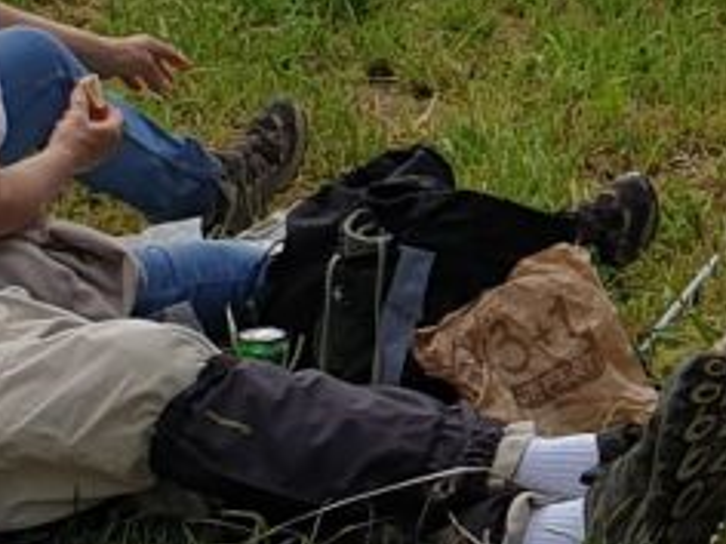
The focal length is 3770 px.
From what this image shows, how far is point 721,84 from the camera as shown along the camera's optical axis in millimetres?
7134

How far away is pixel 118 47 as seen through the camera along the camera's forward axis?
19.0 ft

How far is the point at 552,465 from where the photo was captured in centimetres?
451

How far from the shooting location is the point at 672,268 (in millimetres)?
5980

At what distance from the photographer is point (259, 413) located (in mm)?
4506

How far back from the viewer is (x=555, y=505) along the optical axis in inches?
176

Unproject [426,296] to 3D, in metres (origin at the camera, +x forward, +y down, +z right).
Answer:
(5.12, 0.03, 0.09)

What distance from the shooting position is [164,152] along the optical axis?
6.09 metres

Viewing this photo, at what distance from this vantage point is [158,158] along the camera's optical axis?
6063mm

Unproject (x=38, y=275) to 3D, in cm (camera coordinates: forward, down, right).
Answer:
(511, 0, -40)

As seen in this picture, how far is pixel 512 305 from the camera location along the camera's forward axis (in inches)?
201
